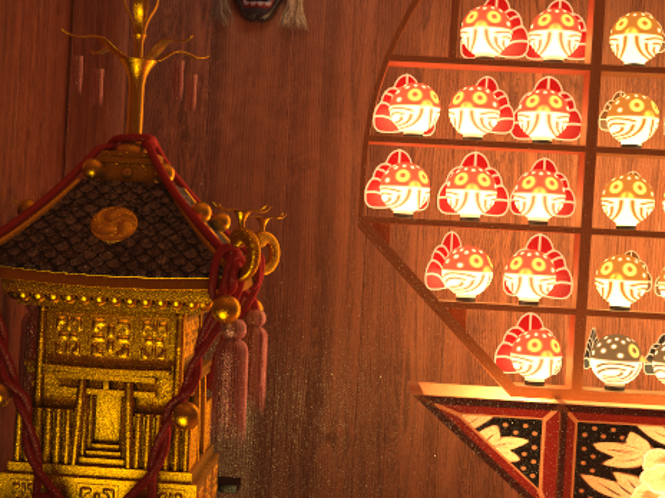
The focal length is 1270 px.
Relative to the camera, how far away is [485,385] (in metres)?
3.67

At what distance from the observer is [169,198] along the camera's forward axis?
8.09ft

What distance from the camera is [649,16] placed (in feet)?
11.3

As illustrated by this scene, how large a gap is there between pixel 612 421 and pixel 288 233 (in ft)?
4.14

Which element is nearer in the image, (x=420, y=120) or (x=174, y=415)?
(x=174, y=415)

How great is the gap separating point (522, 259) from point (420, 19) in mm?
1014

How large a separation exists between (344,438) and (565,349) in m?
0.76

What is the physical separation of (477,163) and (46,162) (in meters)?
1.20

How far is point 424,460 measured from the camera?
13.4 ft

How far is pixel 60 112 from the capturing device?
323 cm

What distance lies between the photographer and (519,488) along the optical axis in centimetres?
332

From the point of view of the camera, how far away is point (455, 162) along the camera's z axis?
407 cm

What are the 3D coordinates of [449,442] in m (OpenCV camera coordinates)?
(0.37, 0.62, 4.07)

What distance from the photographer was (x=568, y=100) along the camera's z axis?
3548mm

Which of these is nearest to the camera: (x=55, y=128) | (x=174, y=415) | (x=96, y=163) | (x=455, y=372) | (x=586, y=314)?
(x=174, y=415)

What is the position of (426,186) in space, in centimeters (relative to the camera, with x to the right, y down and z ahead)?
(25, -17, 347)

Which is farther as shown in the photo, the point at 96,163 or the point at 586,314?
the point at 586,314

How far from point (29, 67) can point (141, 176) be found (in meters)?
0.56

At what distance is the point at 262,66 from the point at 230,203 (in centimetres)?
46

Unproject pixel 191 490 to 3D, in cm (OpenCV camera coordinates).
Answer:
(-27, 46, 239)

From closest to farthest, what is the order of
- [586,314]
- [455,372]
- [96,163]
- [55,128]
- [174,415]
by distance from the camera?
[174,415] → [96,163] → [55,128] → [586,314] → [455,372]

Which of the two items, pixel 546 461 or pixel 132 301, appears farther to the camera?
pixel 546 461

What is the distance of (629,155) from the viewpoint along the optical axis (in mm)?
3461
